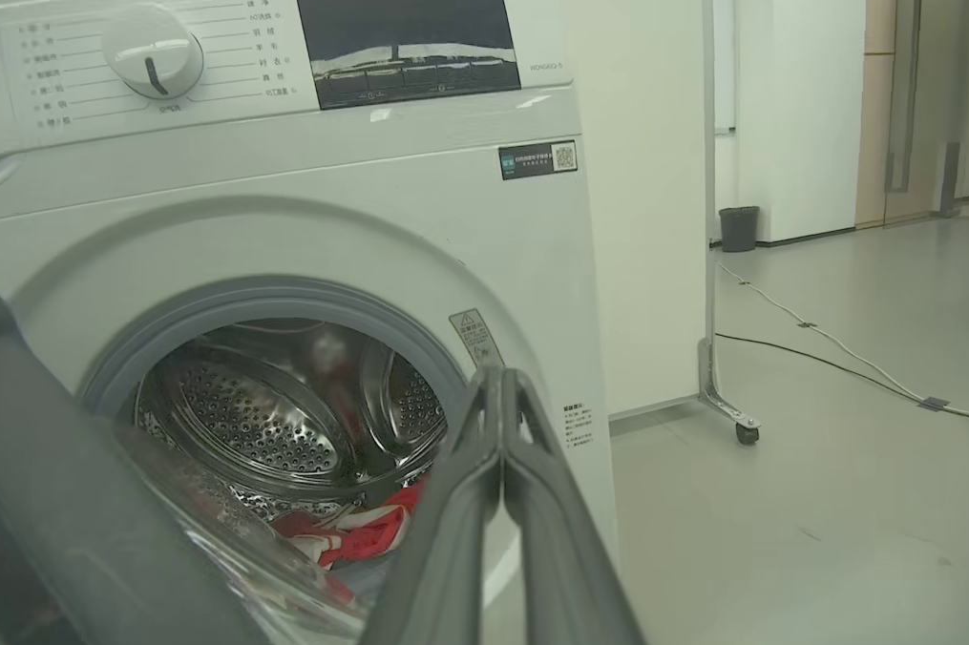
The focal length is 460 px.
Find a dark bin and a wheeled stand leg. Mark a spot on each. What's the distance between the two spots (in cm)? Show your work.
Dark bin: at (739, 218), depth ≈ 249.9 cm
Wheeled stand leg: at (709, 392), depth ≈ 108.5 cm
Difference in the image plane ≈ 108.7 cm
Depth difference = 249.9 − 108.5 = 141.4 cm
Straight-line distance = √(difference in the image plane² + depth difference²) = √(108.7² + 141.4²) = 178.4 cm
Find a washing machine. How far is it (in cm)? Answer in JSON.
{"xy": [246, 171], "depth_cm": 25.6}
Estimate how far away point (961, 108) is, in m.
2.386
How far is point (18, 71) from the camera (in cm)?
21.1
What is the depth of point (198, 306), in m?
0.269
